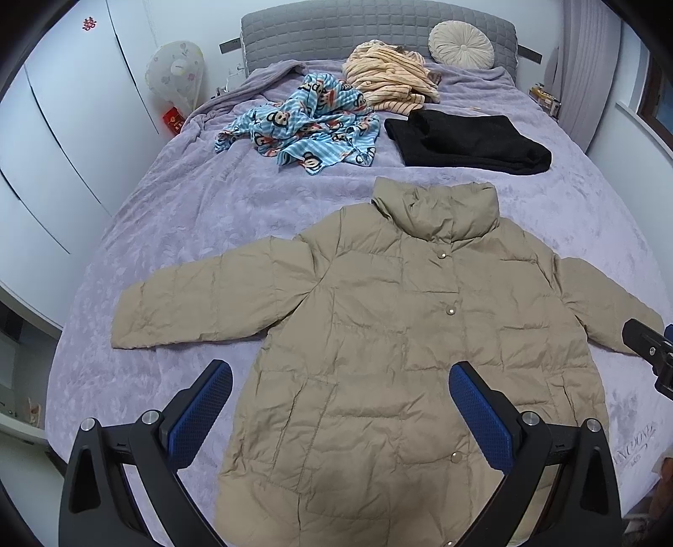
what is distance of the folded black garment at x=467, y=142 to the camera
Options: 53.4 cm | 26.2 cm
53.4 cm

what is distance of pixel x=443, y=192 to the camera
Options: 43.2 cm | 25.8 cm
43.2 cm

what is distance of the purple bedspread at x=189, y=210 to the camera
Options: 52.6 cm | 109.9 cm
52.6 cm

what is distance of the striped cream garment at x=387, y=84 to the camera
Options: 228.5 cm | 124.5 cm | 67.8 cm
67.8 cm

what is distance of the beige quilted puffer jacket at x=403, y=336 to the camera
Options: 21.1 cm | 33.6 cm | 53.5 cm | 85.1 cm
33.6 cm

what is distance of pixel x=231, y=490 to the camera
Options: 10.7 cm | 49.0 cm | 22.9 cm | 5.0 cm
22.9 cm

